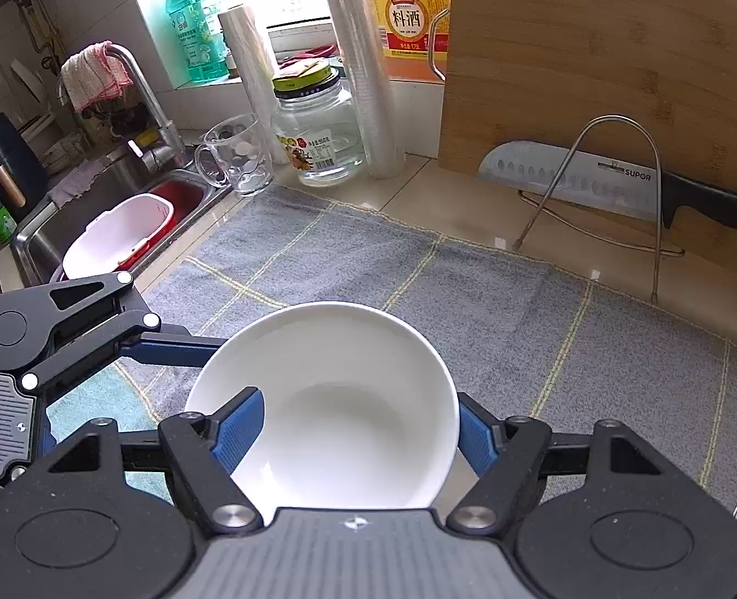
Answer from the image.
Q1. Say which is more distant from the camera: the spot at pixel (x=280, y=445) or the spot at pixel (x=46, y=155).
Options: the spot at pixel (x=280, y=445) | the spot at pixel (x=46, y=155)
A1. the spot at pixel (x=46, y=155)

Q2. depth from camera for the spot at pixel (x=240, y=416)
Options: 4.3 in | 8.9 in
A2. 4.3 in

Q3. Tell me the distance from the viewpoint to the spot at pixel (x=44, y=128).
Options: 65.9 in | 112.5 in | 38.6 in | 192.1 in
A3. 38.6 in

